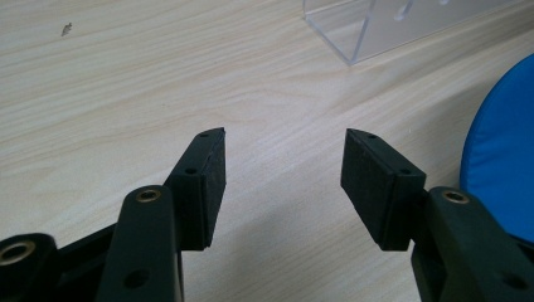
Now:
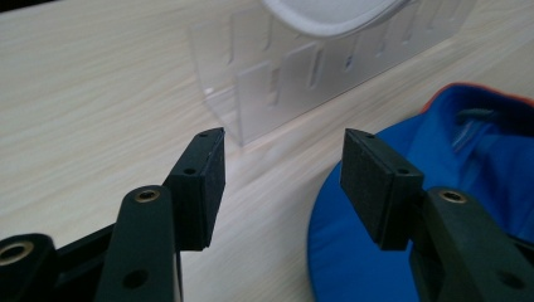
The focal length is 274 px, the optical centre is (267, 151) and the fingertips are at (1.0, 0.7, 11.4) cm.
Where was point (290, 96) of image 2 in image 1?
[420, 12]
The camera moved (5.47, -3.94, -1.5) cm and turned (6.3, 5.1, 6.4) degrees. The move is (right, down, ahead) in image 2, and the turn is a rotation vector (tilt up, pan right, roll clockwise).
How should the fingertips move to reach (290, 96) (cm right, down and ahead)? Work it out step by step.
Match in image 1: (420, 12)
Lens distortion: small
Corrected for the turn = (420, 12) rotated by (-6.3, -5.1, -6.4) degrees = (370, 39)
Parallax in x = 370 − 290 = 80 px
Pixels from centre = 370 − 267 = 103 px
Depth = (focal length × move right − pixels from centre × move ahead) ÷ parallax = (274 × 5.47 − 103 × (-1.5)) ÷ 80 = (1498.78 − (-154.5)) ÷ 80 = 1653.28 ÷ 80 = 20.7 cm
Right of the camera = (x − centre x) × depth ÷ focal length = (290 − 267) × 20.7 ÷ 274 = 1.7 cm
Down from the camera = (y − centre y) × depth ÷ focal length = (96 − 151) × 20.7 ÷ 274 = -4.2 cm
Offset = (right, down, depth) − fingertips = (1.7, -4.2, 20.7) − (1.0, 0.7, 11.4) = (0.7, -4.9, 9.3) cm
Between the fingers? no
